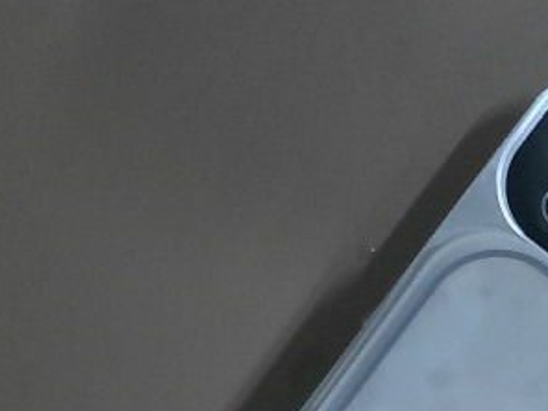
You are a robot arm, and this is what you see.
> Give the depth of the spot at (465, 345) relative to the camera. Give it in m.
0.222
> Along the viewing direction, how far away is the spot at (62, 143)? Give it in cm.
25.9
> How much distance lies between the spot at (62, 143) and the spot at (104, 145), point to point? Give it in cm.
1.2
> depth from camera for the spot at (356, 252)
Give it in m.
0.254
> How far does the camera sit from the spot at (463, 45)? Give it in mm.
252
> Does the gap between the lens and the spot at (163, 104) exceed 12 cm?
yes
